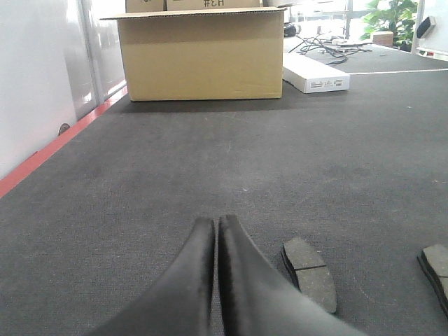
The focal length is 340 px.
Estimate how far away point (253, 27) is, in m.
0.942
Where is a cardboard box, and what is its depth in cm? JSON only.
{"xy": [201, 54], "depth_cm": 98.3}
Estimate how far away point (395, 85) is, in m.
1.110
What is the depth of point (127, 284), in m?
0.350
